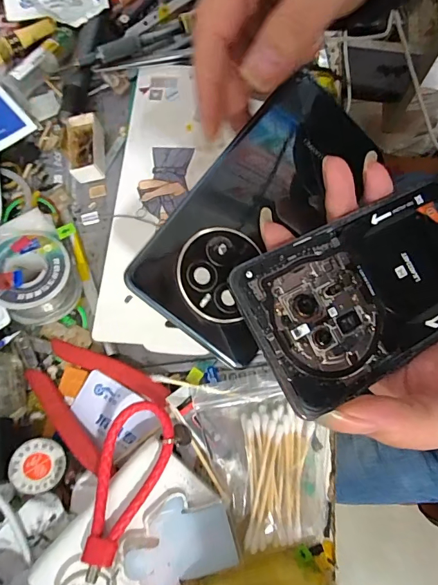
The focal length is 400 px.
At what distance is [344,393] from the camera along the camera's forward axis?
0.174 metres

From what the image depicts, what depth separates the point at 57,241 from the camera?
27.3 cm

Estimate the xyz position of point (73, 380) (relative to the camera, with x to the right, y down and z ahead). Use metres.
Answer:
(-0.095, 0.059, 0.265)

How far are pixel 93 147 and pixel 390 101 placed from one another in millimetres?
518

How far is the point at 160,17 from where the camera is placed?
36.3cm

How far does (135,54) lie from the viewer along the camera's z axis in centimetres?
34.8

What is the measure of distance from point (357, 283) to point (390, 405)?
0.063 metres

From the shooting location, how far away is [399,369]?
186 millimetres

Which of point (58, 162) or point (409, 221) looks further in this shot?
point (58, 162)

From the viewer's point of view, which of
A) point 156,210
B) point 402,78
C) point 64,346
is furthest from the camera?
point 402,78

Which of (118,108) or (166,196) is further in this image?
(118,108)

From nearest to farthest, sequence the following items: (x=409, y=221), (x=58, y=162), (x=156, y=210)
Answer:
(x=409, y=221), (x=156, y=210), (x=58, y=162)

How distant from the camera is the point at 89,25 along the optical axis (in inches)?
14.05

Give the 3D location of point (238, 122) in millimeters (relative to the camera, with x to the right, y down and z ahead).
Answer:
(12, -94, 236)

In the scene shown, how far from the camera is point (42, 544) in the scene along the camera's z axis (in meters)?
0.226

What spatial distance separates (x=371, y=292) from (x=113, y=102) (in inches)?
10.72

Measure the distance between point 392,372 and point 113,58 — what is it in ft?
1.042

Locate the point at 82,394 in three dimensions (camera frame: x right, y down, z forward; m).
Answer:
(-0.087, 0.067, 0.258)

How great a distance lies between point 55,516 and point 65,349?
10.1 centimetres

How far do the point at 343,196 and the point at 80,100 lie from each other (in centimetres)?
24.8

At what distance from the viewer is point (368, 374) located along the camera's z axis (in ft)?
0.591

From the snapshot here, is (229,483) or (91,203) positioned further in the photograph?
(91,203)

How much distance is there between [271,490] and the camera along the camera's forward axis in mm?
227
